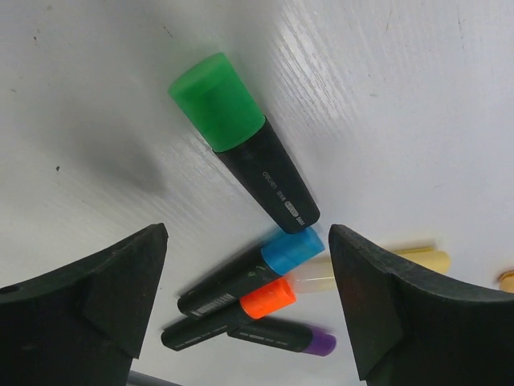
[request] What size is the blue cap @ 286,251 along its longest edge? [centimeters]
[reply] Around 3.5 cm long.
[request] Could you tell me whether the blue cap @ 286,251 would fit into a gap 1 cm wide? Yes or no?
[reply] No
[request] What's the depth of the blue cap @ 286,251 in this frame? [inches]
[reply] Roughly 7.4 in from the viewpoint.
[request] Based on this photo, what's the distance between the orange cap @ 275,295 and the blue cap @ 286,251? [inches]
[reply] The distance is about 1.8 in.
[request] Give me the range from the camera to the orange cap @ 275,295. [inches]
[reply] Its depth is about 8.5 in.
